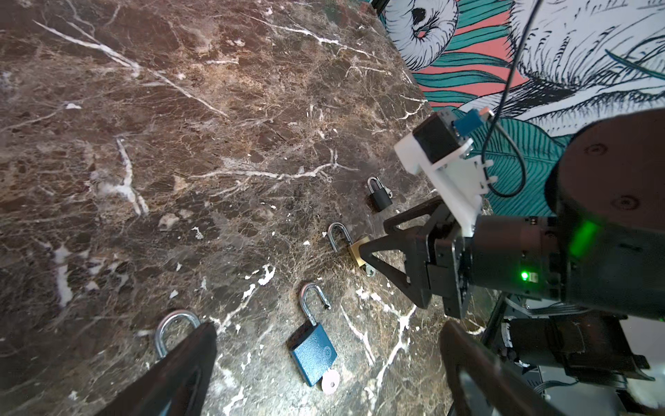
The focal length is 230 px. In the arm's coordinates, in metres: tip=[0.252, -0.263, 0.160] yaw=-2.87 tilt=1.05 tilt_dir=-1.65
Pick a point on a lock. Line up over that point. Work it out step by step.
Lock: pixel (315, 354)
Spot straight below the gripper: (237, 336)
Gap right in the picture ≈ 0.071 m
Gap up in the picture ≈ -0.014 m
Picture right, in the arm's axes = (cos(yaw), sin(yaw)) = (cos(-2.87), sin(-2.87)) = (-0.963, -0.268)
Picture up, in the arm's axes = (-sin(yaw), cos(yaw)) = (0.268, -0.963)
Move = gap right * picture right + gap up * picture up = 0.071 * (-0.963, -0.268) + (-0.014) * (0.268, -0.963) = (-0.072, -0.006) m
New position = tip + move = (0.252, -0.263) + (-0.072, -0.006) = (0.180, -0.269) m
Length of the move = sqrt((-0.072)^2 + (-0.006)^2) = 0.072 m
Lined up already (within 0.02 m)? 0.072 >= 0.02, so no
